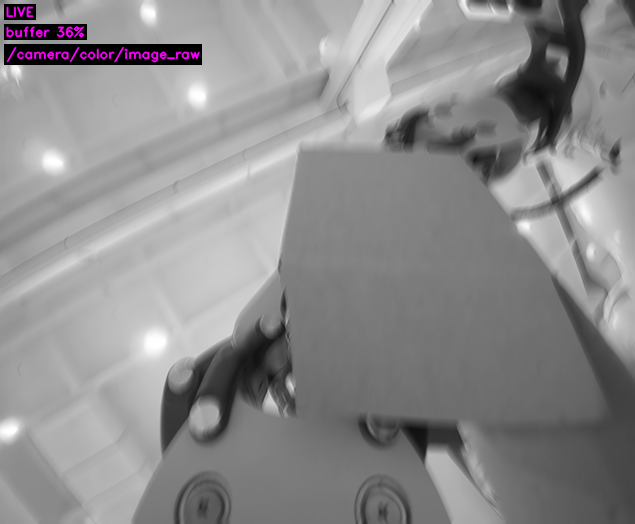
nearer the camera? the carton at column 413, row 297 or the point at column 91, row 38 The carton at column 413, row 297
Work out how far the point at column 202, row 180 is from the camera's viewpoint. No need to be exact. 3.1 metres
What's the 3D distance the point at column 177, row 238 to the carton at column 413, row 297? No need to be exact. 4.1 metres
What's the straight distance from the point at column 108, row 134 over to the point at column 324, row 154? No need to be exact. 4.3 metres
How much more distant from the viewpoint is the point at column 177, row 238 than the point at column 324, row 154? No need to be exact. 3.5 metres
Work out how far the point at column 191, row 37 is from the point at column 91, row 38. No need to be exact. 1.4 metres
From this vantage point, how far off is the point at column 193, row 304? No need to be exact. 3.6 metres
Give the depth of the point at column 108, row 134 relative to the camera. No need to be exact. 3.0 metres
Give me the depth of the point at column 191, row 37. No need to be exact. 3.2 metres
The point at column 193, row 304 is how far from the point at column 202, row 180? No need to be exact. 1.8 metres
